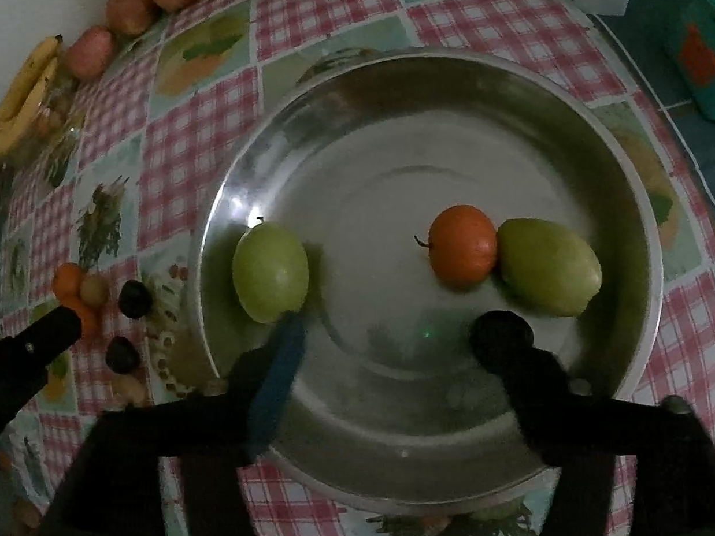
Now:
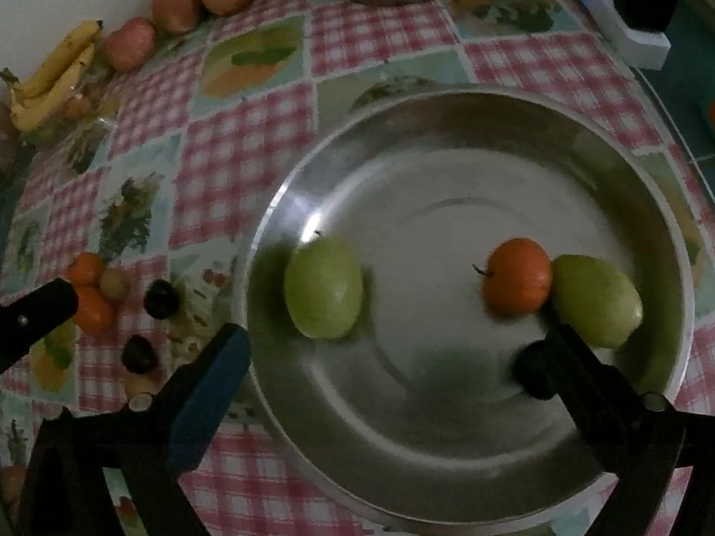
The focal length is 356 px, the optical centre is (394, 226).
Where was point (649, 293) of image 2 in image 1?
[614, 254]
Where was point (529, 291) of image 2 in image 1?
[471, 261]
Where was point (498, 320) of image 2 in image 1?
[450, 291]
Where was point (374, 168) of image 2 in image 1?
[317, 146]
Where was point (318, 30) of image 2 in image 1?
[263, 13]
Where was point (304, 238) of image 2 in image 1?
[250, 225]
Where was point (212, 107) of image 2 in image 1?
[167, 104]
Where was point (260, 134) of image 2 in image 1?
[211, 126]
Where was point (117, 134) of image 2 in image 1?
[85, 143]
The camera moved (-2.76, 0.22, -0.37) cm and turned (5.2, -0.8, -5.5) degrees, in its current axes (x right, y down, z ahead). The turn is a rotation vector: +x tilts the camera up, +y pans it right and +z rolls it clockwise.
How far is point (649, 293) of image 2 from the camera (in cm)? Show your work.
Match in image 1: (614, 254)
Lens distortion: too large to triangulate
Depth ≈ 15.1 cm
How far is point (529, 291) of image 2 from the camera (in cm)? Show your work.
Match in image 1: (471, 261)
Lens distortion: too large to triangulate
Depth ≈ 14.7 cm
